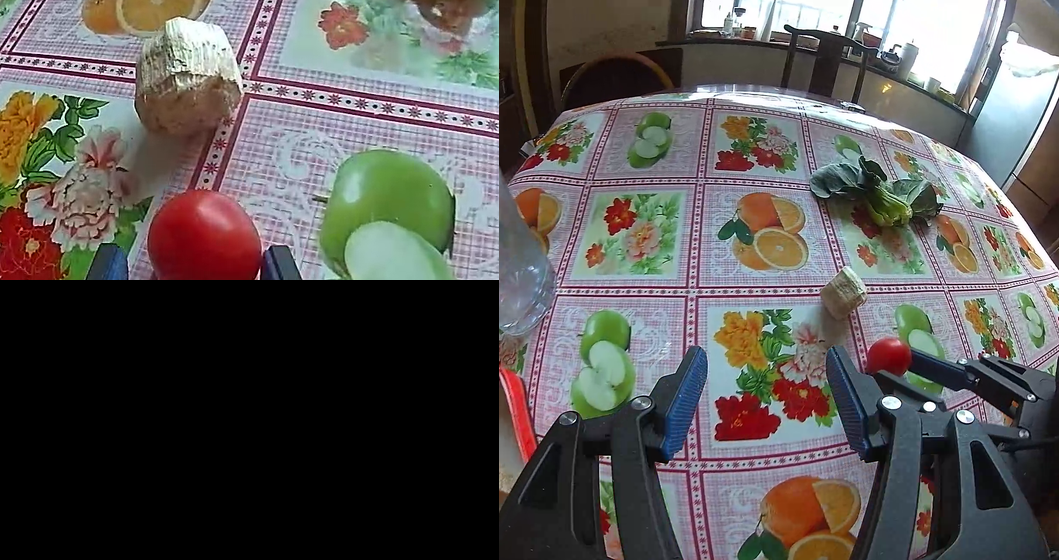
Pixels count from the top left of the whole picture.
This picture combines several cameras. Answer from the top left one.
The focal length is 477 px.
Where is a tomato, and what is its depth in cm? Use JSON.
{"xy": [205, 257], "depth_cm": 11.2}
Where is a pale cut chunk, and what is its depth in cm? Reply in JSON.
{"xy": [189, 76], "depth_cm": 14.1}
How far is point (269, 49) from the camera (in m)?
0.179
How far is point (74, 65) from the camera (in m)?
0.201
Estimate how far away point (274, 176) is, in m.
0.150
